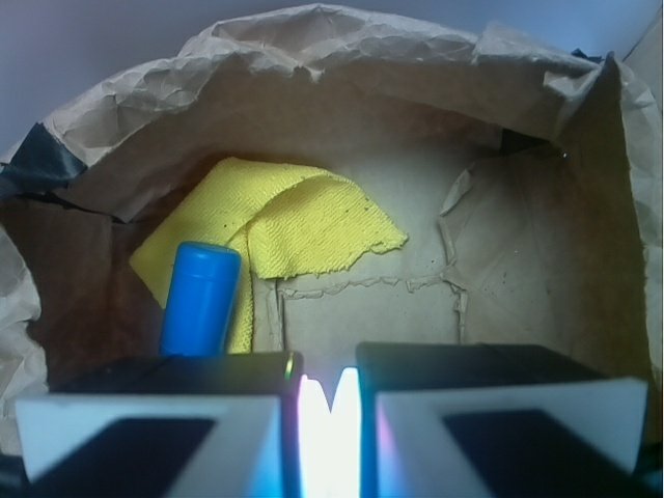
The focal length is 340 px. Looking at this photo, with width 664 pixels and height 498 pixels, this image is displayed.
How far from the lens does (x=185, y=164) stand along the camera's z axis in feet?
0.62

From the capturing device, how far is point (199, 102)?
6.06 inches

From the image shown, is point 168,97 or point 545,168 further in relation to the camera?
point 545,168

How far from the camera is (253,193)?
18.3 cm

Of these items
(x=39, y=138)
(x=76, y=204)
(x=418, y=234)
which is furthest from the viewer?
(x=418, y=234)

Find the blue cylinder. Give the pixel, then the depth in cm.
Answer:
(200,295), 17.7 cm

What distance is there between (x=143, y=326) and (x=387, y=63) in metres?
0.20

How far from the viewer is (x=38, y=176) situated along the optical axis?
0.12 metres

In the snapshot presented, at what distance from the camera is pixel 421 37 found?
12.1cm

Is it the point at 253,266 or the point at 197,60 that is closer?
the point at 197,60

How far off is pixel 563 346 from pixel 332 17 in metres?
0.21

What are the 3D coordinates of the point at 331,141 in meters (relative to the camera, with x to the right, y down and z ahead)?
(0.009, -0.066, 0.201)

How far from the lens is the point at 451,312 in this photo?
200 millimetres

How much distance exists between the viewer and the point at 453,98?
145 millimetres

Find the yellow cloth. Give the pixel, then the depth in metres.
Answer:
[280,224], 0.202 metres

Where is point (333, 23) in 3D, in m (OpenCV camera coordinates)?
(0.007, -0.091, 0.131)

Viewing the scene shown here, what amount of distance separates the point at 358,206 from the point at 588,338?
5.84 inches

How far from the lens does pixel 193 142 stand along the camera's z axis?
0.581ft

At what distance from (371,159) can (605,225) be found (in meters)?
0.13
